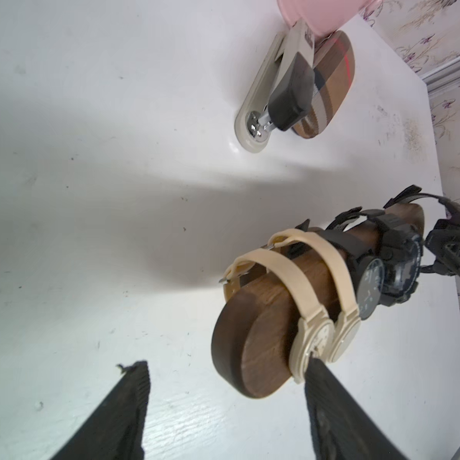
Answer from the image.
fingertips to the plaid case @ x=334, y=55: 322mm.
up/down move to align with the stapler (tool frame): Up: 75mm.
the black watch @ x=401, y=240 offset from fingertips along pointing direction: 99mm.
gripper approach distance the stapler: 162mm.
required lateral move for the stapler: Right.
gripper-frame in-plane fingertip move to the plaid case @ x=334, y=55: Right: 118mm / up: 118mm.
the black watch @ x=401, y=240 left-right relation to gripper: Right.
